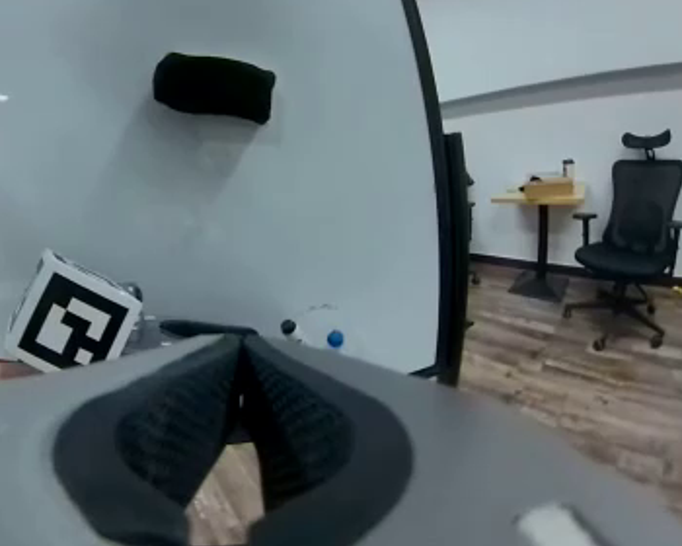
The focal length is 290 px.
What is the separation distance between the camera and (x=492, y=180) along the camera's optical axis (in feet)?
8.11

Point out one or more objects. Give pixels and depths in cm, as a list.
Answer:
- markers (287, 326): 30.6 cm

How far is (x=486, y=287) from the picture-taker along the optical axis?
2.40 meters

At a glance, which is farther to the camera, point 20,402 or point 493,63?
point 493,63

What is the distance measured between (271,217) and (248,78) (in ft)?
0.48

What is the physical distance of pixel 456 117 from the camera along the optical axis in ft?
8.05

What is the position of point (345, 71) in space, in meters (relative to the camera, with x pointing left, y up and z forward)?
(-0.018, 0.216, 0.280)

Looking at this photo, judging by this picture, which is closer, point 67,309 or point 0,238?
point 67,309

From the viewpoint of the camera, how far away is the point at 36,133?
0.587ft

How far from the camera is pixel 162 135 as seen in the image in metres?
0.23

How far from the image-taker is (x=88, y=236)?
0.24 meters

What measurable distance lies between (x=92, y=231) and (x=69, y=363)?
190 mm

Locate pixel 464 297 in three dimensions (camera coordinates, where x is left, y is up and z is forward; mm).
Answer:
(-167, -37, 419)

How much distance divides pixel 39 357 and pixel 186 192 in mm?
206

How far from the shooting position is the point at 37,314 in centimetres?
11.2

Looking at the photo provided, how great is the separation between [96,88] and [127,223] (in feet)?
0.51

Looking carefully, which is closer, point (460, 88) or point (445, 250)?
point (445, 250)

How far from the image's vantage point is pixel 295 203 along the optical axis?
309 millimetres
